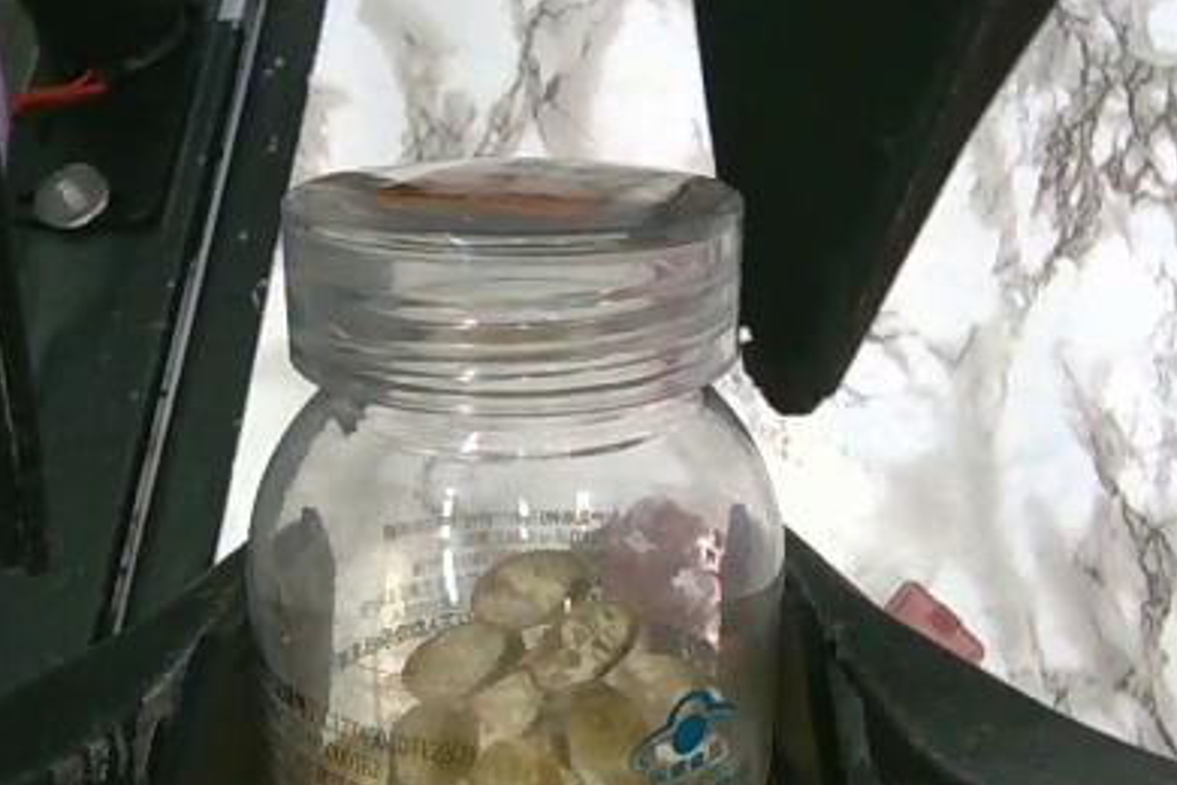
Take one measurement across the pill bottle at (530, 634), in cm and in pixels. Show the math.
Physical span ≈ 4.5 cm
Endpoints: (258, 634), (777, 634)
Span in the image = 777 - 258 = 519 px
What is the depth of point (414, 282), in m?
0.086
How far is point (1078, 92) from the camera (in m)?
0.460
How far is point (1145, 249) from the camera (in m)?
0.426
